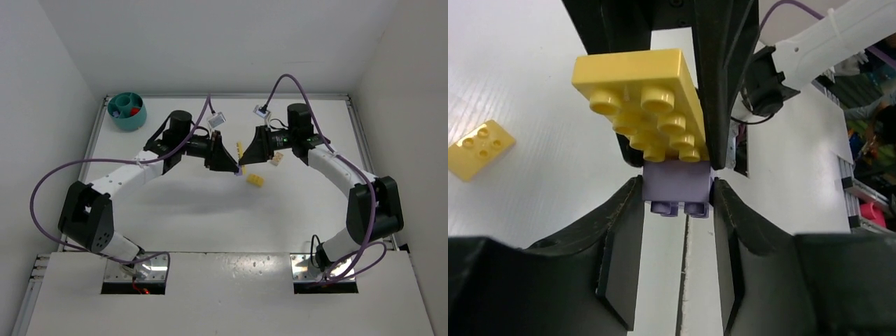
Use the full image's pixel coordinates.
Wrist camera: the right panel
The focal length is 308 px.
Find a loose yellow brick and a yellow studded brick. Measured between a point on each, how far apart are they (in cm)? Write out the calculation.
Loose yellow brick: at (475, 147), depth ~ 29.2 cm
Yellow studded brick: at (645, 99), depth ~ 8.5 cm
Offset in the image plane ~ 19.6 cm
Depth offset = 29.2 - 8.5 = 20.7 cm
Distance = sqrt(offset in the image plane**2 + depth offset**2) = sqrt(19.6**2 + 20.7**2) = 28.5 cm
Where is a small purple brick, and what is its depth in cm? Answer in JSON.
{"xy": [677, 191], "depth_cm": 13.8}
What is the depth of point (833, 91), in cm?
102.3
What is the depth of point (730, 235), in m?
0.084
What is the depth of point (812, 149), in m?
0.776
